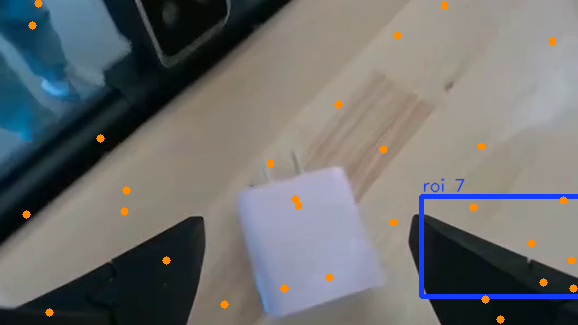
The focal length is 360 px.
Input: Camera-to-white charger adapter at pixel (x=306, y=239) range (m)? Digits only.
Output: 0.119
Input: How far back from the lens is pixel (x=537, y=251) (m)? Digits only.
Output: 0.151
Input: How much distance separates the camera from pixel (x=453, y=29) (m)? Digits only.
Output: 0.198
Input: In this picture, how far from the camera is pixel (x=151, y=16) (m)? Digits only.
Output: 0.137
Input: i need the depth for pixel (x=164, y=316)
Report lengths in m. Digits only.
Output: 0.077
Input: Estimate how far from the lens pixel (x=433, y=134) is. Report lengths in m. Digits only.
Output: 0.170
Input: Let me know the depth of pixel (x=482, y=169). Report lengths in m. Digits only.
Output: 0.165
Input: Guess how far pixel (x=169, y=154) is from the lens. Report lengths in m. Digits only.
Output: 0.158
